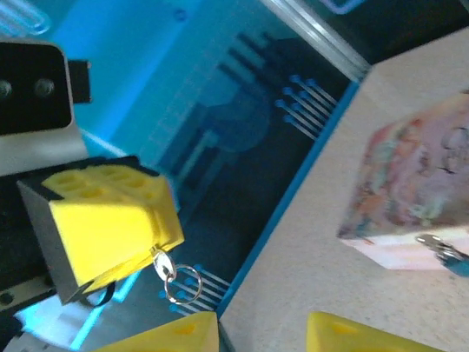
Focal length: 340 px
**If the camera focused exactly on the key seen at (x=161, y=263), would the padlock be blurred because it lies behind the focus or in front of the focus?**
behind the focus

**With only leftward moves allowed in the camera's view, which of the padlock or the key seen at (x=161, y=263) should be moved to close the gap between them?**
the padlock

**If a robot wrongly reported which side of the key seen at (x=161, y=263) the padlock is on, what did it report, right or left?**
left

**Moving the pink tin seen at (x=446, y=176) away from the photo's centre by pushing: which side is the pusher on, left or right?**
left

